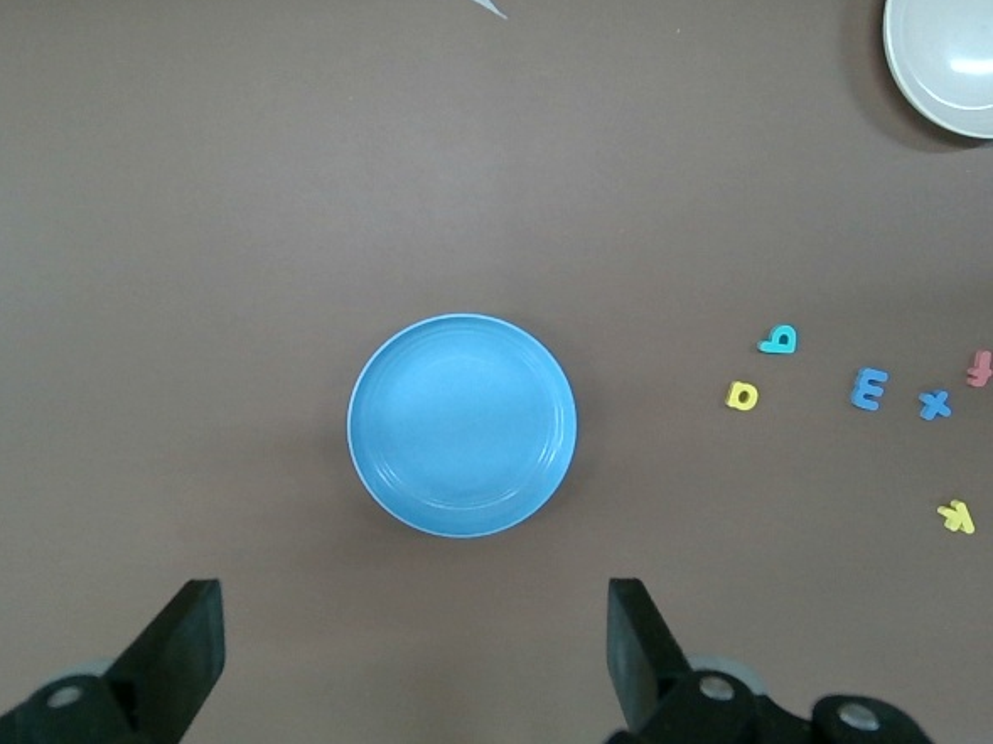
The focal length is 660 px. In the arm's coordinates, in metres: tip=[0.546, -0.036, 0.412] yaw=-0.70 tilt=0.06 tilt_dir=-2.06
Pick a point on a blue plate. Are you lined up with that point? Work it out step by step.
Blue plate: pixel (462, 415)
Spot straight below the gripper: (441, 351)
Gap right in the picture ~ 0.017 m
Gap up in the picture ~ -0.059 m
Picture right, in the arm's axes = (cos(yaw), sin(yaw)) = (cos(-0.70), sin(-0.70)) = (0.765, -0.644)
Picture up, in the arm's axes = (-sin(yaw), cos(yaw)) = (0.644, 0.765)
Move = gap right * picture right + gap up * picture up = 0.017 * (0.765, -0.644) + (-0.059) * (0.644, 0.765) = (-0.025, -0.056) m
Target = tip + move = (0.546, -0.036) + (-0.025, -0.056) = (0.521, -0.092) m
Distance to move = sqrt((-0.025)**2 + (-0.056)**2) = 0.061 m
Lined up (within 0.02 m)? 0.061 >= 0.02, so no
